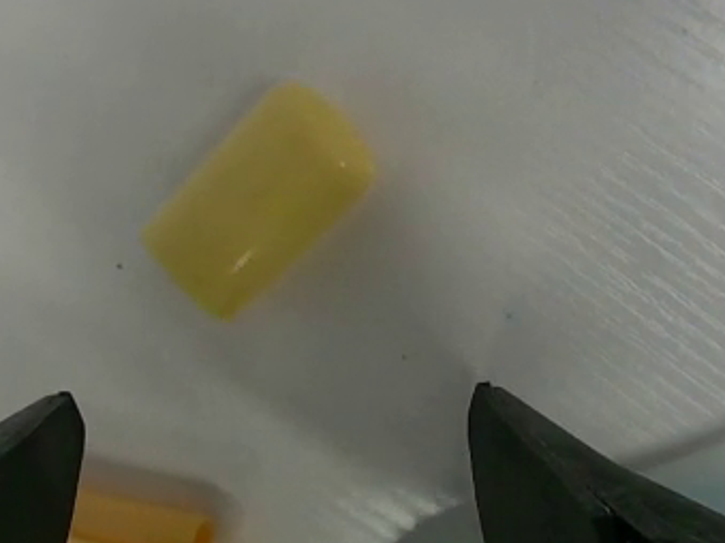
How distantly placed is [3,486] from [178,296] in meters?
0.06

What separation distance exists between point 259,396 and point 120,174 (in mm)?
51

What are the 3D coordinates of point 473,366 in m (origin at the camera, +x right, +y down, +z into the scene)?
(0.020, 0.017, 0.155)

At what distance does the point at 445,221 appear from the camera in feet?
0.50

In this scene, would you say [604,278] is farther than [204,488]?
No

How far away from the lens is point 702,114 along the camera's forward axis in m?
0.14

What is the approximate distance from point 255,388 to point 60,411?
0.138 feet

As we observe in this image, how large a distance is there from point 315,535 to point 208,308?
51 millimetres

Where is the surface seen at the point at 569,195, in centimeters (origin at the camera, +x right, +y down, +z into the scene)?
(3.5, -1.3, 14.7)

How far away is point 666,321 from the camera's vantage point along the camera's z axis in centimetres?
14.8

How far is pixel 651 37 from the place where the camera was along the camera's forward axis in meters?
0.14

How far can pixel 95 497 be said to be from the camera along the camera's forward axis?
17.2 cm

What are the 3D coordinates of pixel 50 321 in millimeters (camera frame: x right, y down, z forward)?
(-65, 10, 171)

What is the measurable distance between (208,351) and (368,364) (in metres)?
0.03

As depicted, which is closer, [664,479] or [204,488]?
[664,479]

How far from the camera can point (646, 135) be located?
14.4 centimetres

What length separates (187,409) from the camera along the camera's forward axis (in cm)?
16.8

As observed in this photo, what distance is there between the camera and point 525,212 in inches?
5.88

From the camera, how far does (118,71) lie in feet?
0.52

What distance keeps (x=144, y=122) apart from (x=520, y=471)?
3.76 inches
